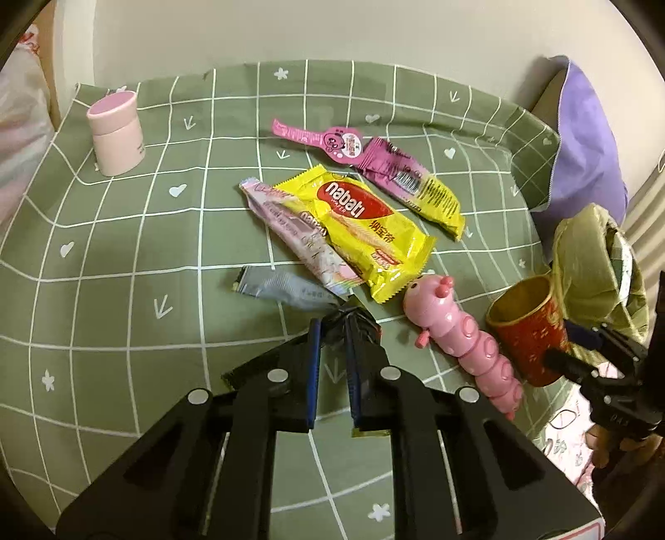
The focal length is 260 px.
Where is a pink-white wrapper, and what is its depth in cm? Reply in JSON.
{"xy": [299, 241], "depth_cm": 16.5}
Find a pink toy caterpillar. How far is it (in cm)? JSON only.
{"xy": [457, 332], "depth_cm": 15.2}
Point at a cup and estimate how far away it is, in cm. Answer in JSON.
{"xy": [532, 337], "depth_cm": 14.0}
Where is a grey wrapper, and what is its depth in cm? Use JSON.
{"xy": [283, 289], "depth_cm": 14.1}
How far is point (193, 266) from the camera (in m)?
0.15
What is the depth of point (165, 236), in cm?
15.0
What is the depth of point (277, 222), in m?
0.17
